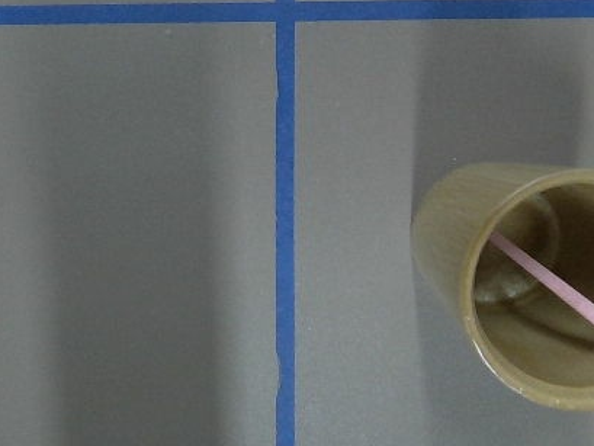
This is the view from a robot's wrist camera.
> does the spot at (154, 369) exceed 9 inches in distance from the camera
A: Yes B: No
A
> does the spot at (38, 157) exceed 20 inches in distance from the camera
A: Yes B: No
B
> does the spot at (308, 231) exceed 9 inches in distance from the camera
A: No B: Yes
B
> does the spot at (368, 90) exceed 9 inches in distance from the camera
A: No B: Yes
B
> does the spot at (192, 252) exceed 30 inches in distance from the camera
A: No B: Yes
A
